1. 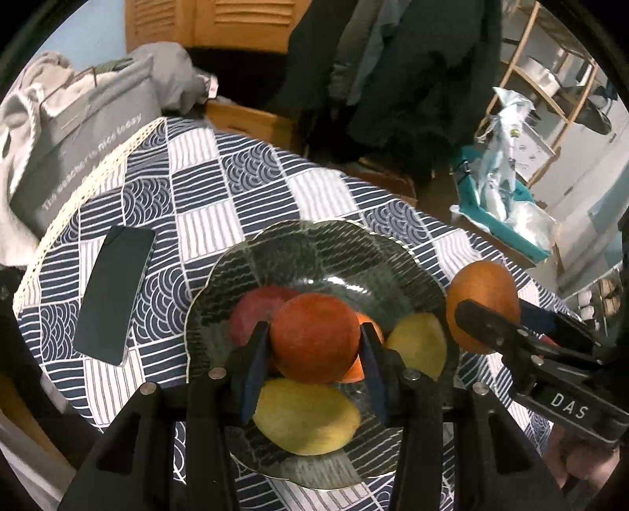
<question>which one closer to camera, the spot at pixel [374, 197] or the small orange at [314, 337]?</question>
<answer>The small orange at [314, 337]</answer>
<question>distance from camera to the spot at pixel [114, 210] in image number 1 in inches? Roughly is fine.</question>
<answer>Roughly 9 inches</answer>
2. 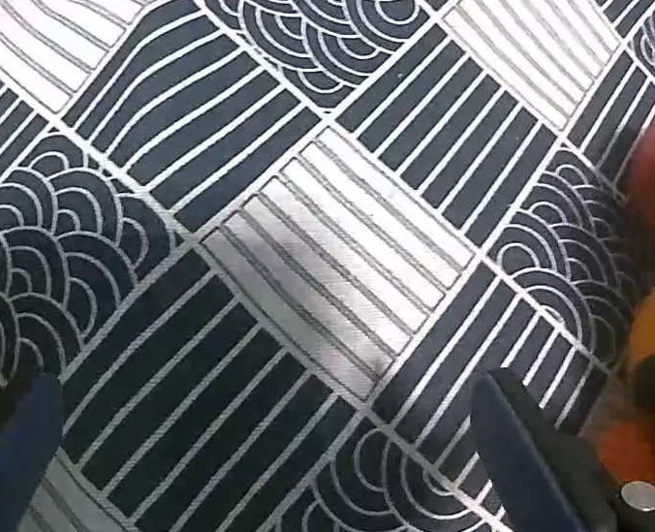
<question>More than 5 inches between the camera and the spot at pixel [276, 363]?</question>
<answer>Yes</answer>
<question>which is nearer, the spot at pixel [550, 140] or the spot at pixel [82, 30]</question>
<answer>The spot at pixel [82, 30]</answer>
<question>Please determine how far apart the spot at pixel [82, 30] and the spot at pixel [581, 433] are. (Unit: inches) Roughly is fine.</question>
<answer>Roughly 9 inches</answer>
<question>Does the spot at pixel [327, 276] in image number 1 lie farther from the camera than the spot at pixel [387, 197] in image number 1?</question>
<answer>No</answer>
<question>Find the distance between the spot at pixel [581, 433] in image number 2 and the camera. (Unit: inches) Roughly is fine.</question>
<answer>Roughly 8 inches</answer>
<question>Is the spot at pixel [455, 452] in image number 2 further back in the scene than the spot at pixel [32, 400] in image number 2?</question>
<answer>Yes</answer>
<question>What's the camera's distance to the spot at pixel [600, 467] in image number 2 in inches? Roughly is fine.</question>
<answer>Roughly 3 inches</answer>
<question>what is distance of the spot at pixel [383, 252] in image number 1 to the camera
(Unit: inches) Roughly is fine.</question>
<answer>Roughly 10 inches</answer>
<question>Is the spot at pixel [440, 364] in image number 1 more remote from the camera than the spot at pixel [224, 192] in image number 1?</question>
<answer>No</answer>
